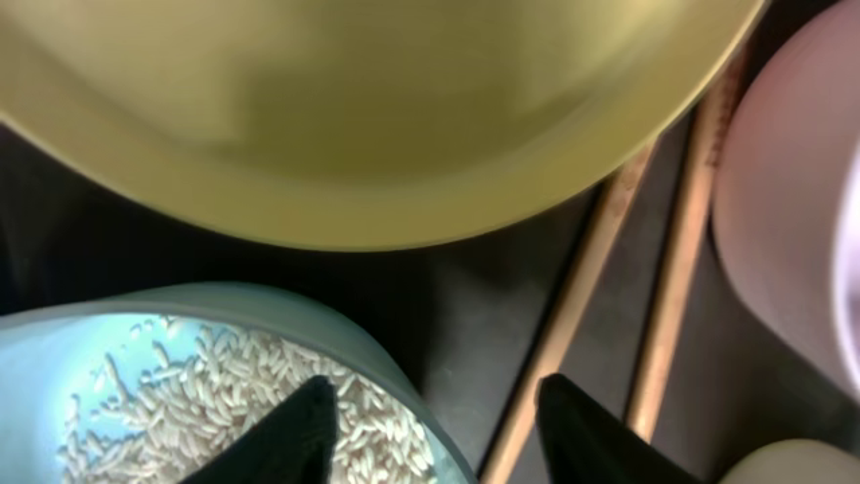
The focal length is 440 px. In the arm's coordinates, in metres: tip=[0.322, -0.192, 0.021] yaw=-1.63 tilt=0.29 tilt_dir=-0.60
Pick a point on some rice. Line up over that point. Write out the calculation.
Rice: pixel (204, 397)
Spot straight below the gripper: (414, 344)
Gap right in the picture ~ -0.053 m
Gap up in the picture ~ -0.006 m
Picture right, in the arm's axes = (cos(yaw), sin(yaw)) = (cos(-1.63), sin(-1.63)) = (-0.059, -0.998)
Picture up, in the arm's axes = (-sin(yaw), cos(yaw)) = (0.998, -0.059)
Move = gap right * picture right + gap up * picture up = -0.053 * (-0.059, -0.998) + (-0.006) * (0.998, -0.059) = (-0.003, 0.053) m
Goal = tip + move = (0.322, -0.192) + (-0.003, 0.053) = (0.319, -0.139) m
Length of the move = sqrt((-0.003)**2 + 0.053**2) = 0.053 m
Lined up before the move (within 0.02 m)? 0.053 >= 0.02, so no
